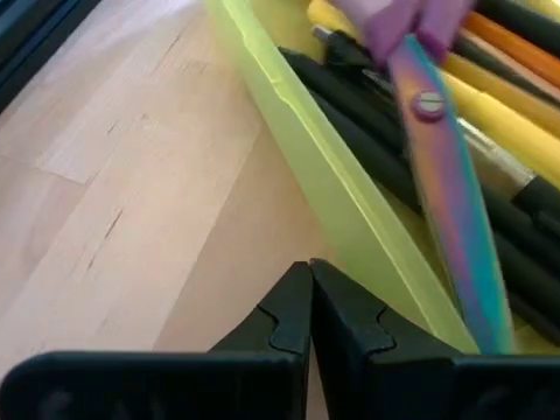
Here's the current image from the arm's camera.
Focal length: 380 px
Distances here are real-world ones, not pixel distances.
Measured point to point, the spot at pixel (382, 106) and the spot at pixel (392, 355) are 10 cm apart.
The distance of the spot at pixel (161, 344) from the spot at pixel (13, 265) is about 6 cm.
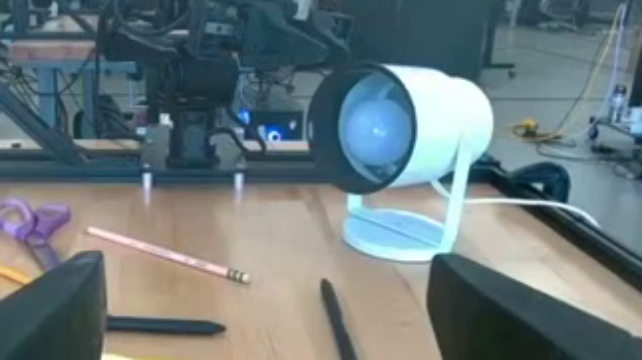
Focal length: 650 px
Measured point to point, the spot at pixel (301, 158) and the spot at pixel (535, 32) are 422 cm apart.
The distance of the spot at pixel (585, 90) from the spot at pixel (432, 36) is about 114 cm.
